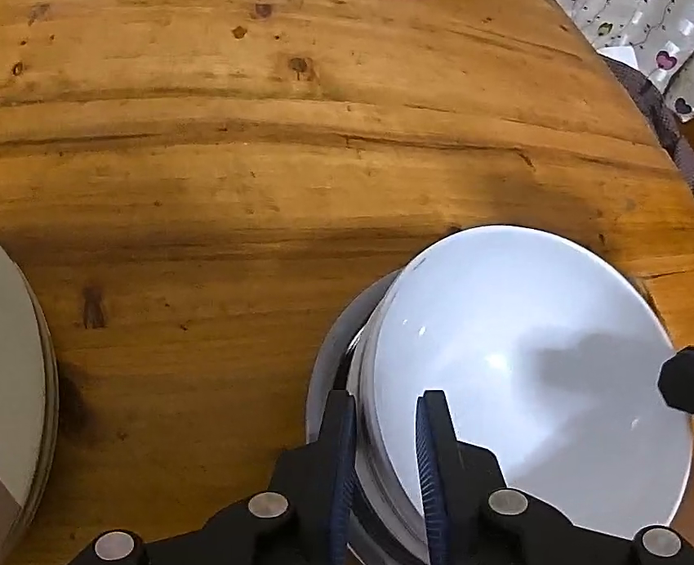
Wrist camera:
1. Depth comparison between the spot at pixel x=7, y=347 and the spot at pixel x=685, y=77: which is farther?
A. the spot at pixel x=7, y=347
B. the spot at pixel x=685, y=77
B. the spot at pixel x=685, y=77
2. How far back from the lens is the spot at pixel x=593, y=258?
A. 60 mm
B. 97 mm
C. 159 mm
C. 159 mm
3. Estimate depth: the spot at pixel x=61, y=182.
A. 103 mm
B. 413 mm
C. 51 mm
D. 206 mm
D. 206 mm
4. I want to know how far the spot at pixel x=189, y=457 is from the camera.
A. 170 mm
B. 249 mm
A. 170 mm
